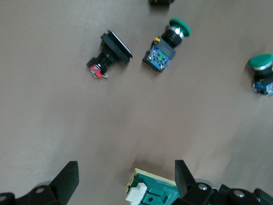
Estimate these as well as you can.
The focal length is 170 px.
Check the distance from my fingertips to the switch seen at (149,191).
The switch seen at (149,191) is 0.143 m away.
